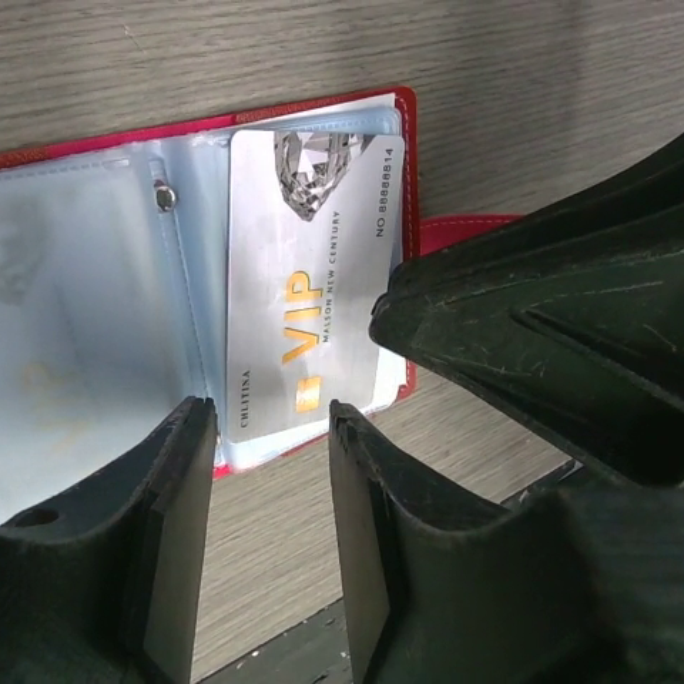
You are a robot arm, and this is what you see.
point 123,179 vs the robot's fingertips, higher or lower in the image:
higher
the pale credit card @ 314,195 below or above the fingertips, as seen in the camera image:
above
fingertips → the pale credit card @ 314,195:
6 cm
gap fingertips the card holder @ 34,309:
6 cm
